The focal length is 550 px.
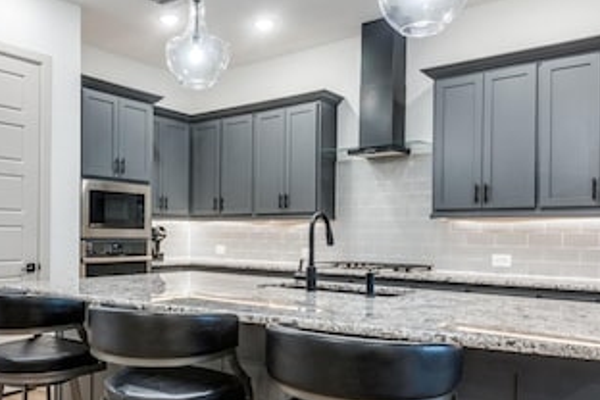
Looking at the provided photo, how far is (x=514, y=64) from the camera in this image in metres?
4.21

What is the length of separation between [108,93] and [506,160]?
10.7 ft

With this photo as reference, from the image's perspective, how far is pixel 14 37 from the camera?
3867 mm

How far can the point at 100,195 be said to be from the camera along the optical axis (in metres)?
4.53

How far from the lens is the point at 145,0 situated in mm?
4406

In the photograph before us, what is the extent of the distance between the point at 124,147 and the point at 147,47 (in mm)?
1196

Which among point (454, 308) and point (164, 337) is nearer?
point (164, 337)

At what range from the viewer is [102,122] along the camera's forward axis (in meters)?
4.70

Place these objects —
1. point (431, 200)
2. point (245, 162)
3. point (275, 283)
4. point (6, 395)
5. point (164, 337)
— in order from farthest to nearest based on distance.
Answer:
point (245, 162), point (431, 200), point (6, 395), point (275, 283), point (164, 337)

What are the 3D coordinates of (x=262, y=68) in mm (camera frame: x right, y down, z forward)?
(-441, -1383, 6025)

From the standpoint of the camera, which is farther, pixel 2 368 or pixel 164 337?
pixel 2 368

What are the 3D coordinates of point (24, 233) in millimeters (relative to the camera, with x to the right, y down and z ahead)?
(-2024, 243, 3788)

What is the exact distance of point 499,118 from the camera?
423 cm

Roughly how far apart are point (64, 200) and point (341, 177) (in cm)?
252

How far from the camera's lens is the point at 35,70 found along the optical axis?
396 cm

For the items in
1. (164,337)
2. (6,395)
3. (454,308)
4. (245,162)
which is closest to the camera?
(164,337)

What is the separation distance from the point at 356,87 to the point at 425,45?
0.71 meters

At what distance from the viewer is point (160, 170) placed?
564cm

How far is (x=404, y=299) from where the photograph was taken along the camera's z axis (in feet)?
7.59

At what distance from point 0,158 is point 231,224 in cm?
276

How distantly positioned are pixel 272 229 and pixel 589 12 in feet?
10.2

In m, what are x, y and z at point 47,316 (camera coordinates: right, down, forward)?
(-1.10, 0.50, 2.23)

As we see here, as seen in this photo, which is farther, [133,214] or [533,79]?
[133,214]
